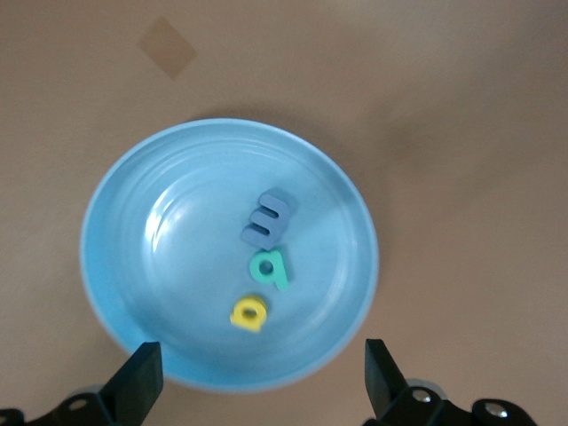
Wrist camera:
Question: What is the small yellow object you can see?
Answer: A letter-shaped piece

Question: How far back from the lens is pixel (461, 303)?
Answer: 10.7 inches

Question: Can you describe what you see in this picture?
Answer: I see a round blue plate on a brown surface holding three small letter shapes in blue, green and yellow, with two black gripper fingers at the bottom edge.

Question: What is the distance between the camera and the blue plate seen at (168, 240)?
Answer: 9.6 inches

